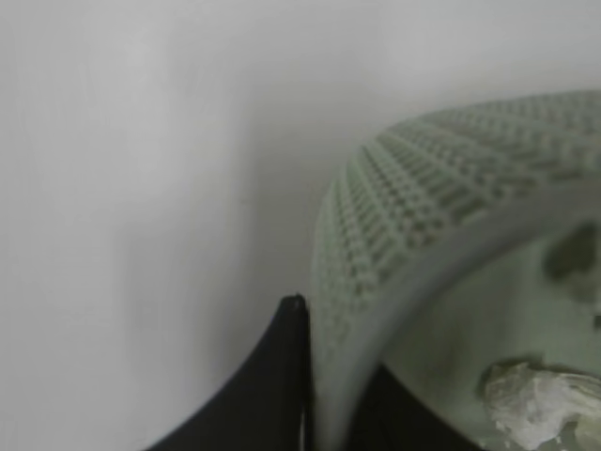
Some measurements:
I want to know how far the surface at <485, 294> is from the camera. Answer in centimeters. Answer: Around 15.2 cm.
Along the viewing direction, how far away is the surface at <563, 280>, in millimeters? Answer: About 152 mm.
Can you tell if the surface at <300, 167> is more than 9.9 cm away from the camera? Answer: Yep
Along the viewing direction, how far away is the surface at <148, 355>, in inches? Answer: I'd say 7.2 in.
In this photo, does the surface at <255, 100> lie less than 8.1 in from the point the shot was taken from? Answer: Yep
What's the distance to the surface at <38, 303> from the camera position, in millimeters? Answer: Around 175 mm.
